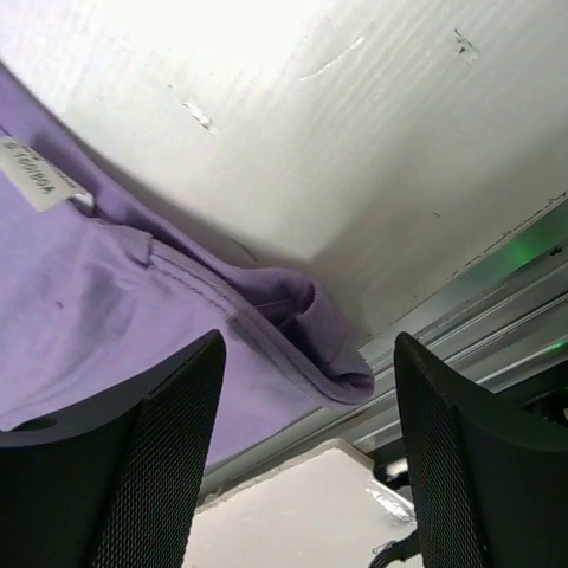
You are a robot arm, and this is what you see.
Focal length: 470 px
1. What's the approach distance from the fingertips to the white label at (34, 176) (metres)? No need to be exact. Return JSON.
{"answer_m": 0.03}
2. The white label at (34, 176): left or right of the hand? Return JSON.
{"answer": "left"}
